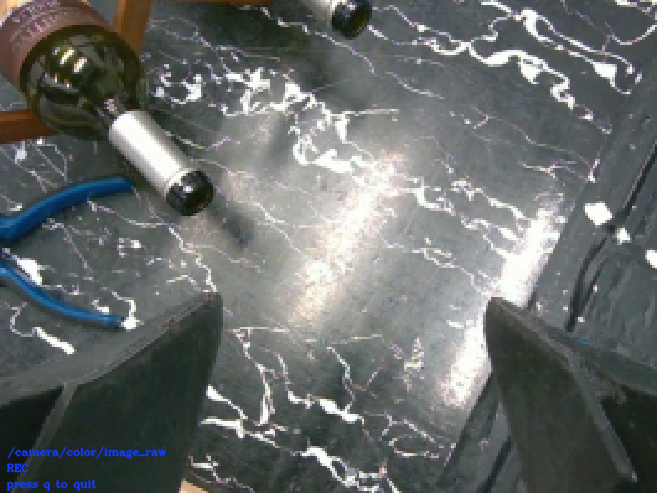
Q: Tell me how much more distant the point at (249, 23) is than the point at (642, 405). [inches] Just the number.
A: 12.9
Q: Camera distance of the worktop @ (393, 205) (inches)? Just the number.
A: 13.5
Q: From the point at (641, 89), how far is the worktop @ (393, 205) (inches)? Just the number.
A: 8.9
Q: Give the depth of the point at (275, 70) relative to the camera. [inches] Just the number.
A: 14.9
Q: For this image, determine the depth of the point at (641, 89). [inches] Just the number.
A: 13.5
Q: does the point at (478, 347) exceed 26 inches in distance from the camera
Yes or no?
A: No
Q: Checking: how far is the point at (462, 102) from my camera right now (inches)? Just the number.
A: 14.0
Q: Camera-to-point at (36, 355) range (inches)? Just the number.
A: 13.7
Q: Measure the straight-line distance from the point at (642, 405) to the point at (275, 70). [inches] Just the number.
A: 14.6
